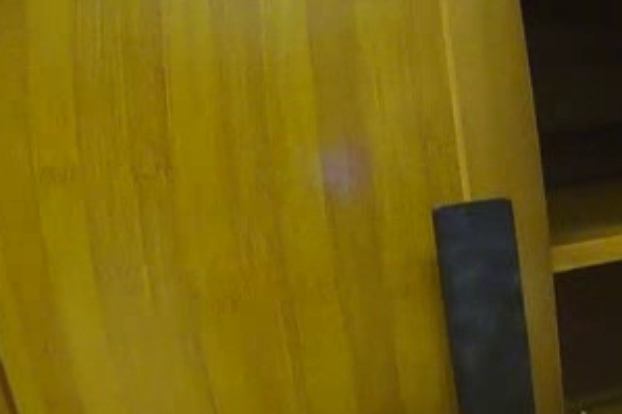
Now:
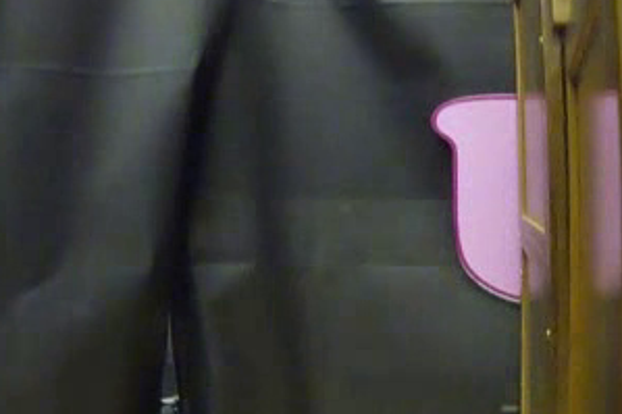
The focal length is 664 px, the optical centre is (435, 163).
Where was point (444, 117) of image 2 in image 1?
hidden
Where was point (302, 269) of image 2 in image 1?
out of view
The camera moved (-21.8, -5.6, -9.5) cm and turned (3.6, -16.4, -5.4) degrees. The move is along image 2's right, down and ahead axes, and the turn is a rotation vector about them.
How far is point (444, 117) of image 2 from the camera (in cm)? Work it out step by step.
Match in image 1: hidden, so can't triangulate
Depth ≈ 70.8 cm
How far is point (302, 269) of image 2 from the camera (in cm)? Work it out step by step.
Match in image 1: out of view, so can't triangulate
Depth ≈ 70.1 cm
